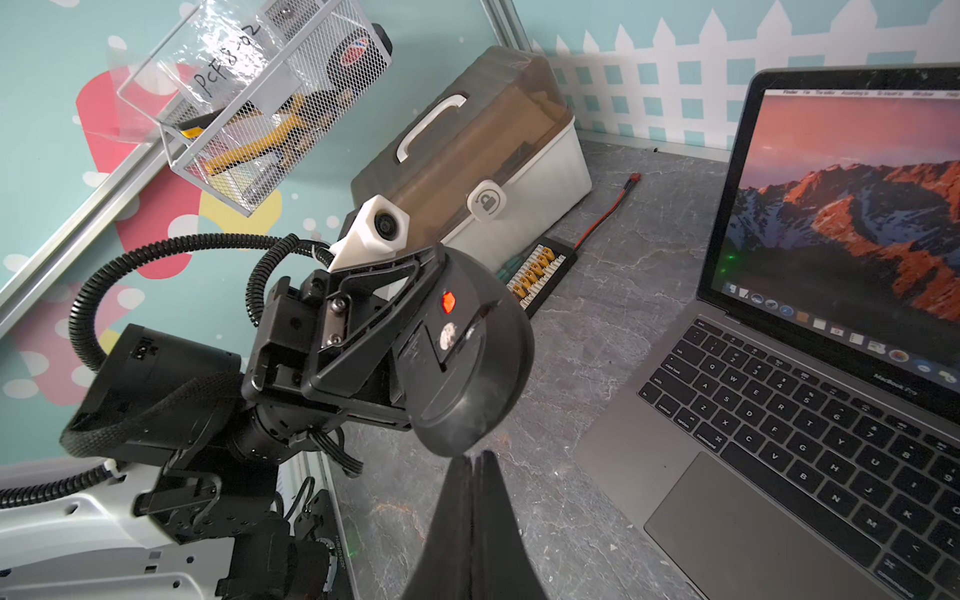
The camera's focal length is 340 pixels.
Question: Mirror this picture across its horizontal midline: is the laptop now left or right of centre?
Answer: right

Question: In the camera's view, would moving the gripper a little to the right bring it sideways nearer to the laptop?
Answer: yes

